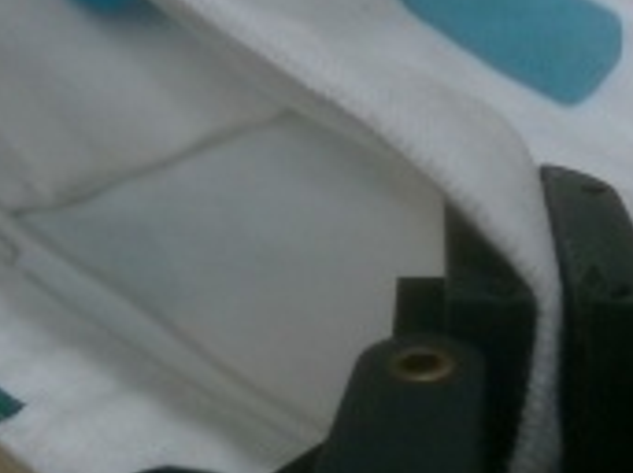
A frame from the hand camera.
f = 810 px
the point at (601,197) depth estimate	98 mm
the point at (397,35) depth value	236 mm
camera-to-point at (601,456) distance	77 mm
the point at (460,238) range from camera	91 mm
the point at (601,134) distance from viewpoint	215 mm
